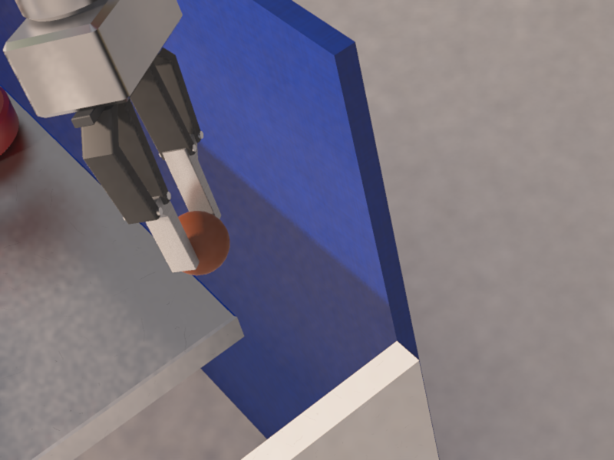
depth to the ball at (206, 240) ... 713 mm.
viewer distance to pixel (473, 450) ... 1835 mm.
range to pixel (157, 309) ... 986 mm.
